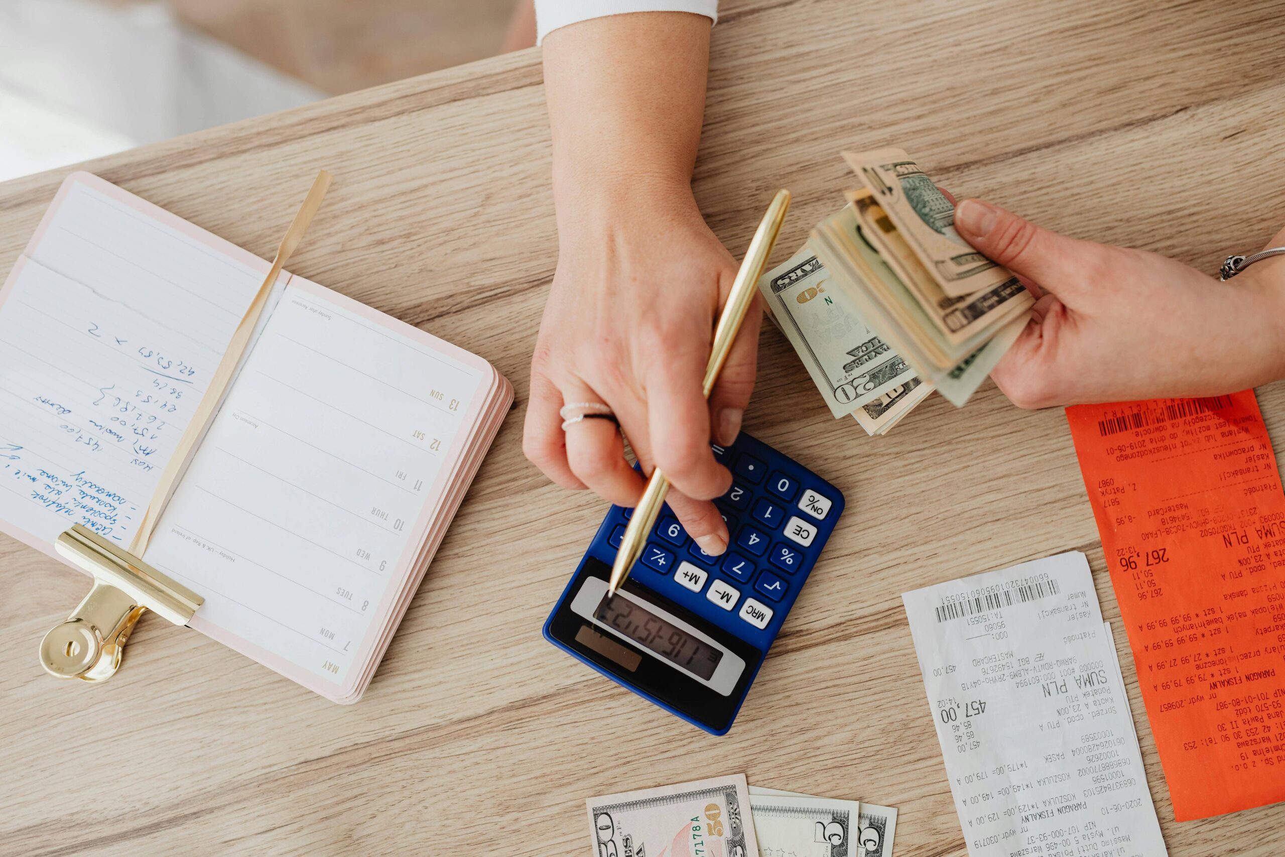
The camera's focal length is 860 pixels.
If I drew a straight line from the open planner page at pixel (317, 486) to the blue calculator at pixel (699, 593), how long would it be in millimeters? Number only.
161

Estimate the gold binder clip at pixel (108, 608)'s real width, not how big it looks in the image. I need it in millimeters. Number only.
60

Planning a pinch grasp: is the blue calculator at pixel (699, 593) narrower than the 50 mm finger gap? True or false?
false

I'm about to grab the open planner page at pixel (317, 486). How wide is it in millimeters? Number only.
97

